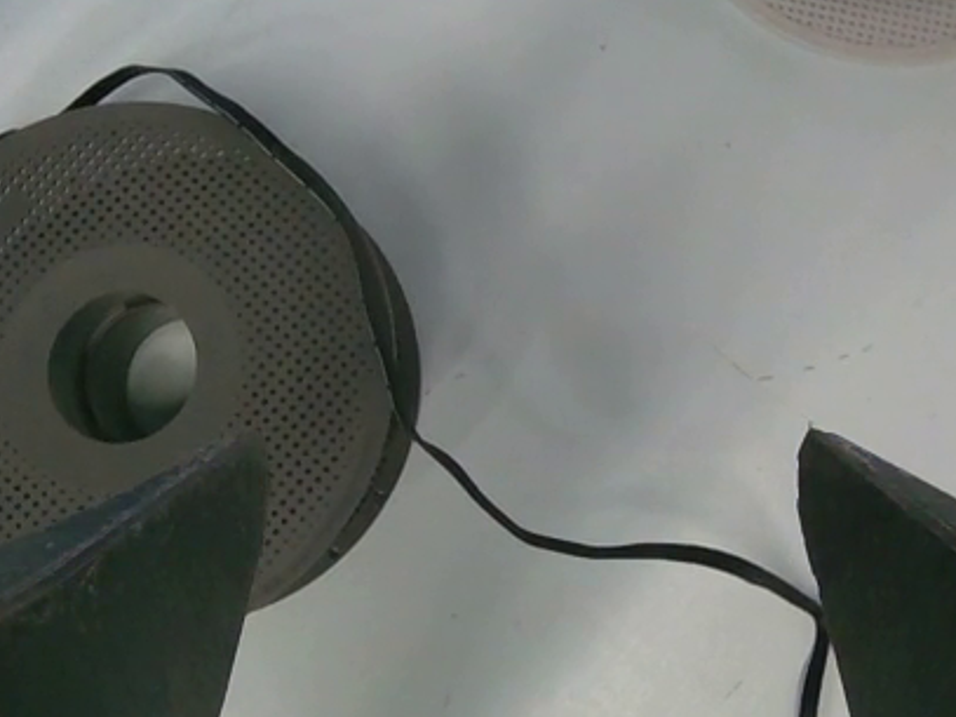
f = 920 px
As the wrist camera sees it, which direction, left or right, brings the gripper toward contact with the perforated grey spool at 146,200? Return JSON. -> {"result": "left"}
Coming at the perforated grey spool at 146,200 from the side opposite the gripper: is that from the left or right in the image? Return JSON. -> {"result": "left"}
